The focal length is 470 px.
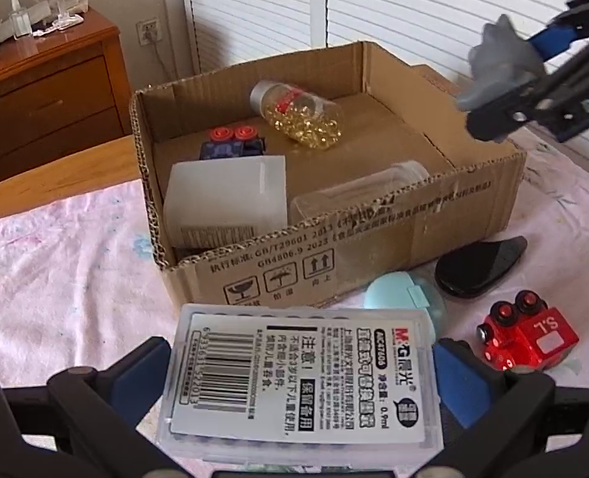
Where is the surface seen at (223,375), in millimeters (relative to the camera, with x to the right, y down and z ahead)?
(-21, 41, 134)

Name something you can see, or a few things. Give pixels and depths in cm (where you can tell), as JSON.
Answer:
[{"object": "cardboard box", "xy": [370, 233], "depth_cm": 27.4}, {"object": "pink floral cloth", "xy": [70, 264], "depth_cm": 34.3}, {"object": "clear jar", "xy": [358, 188]}, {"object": "barcode label", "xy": [301, 383], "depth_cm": 13.2}, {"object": "red toy car", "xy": [526, 333], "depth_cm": 24.7}, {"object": "cat figurine", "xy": [496, 63], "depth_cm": 21.1}]

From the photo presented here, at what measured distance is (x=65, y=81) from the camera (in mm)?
980

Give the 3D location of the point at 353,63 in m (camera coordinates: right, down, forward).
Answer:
(0.062, -0.186, 0.468)

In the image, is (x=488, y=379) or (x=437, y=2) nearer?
(x=488, y=379)

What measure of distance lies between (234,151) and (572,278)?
283 millimetres

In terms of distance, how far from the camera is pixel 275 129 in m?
0.441

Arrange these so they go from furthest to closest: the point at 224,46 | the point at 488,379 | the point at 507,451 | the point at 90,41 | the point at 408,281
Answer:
the point at 224,46, the point at 90,41, the point at 408,281, the point at 488,379, the point at 507,451

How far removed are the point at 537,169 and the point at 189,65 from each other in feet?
4.669

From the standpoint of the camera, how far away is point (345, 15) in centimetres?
78.2

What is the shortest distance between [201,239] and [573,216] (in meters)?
0.307

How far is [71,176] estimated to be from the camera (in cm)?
43.4

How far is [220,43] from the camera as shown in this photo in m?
1.314

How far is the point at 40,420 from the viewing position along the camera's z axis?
0.082 meters

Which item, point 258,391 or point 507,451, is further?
point 258,391

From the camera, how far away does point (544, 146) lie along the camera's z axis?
1.395ft

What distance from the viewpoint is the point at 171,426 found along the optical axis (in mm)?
123

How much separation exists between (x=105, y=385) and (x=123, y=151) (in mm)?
400
